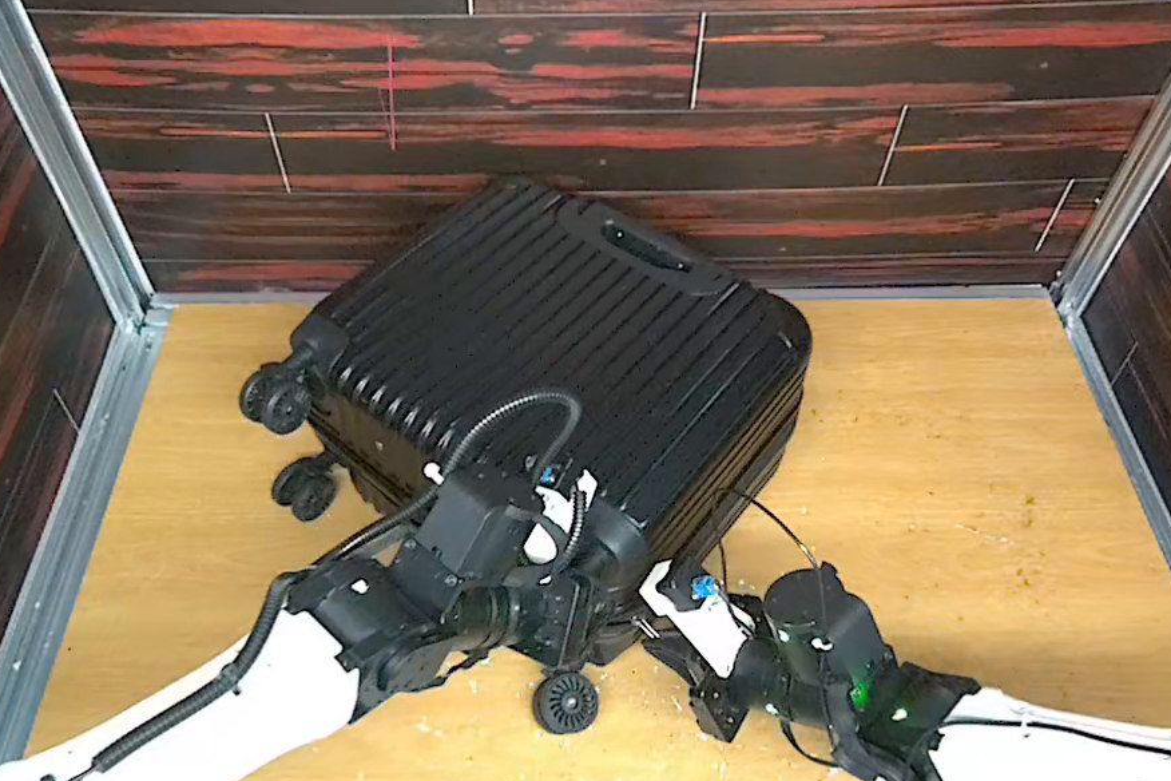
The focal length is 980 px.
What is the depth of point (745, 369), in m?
0.864
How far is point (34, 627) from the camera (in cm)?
99.0
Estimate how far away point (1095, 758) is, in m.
0.528
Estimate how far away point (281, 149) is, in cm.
107.7
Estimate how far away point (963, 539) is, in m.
1.013
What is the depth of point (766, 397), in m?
0.874
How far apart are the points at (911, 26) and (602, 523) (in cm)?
59.0
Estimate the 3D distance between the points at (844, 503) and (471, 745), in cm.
46.9
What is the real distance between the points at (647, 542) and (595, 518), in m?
0.046
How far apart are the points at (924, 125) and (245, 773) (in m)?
0.911
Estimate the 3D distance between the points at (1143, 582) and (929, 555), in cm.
21.1
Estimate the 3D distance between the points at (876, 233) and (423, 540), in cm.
80.5
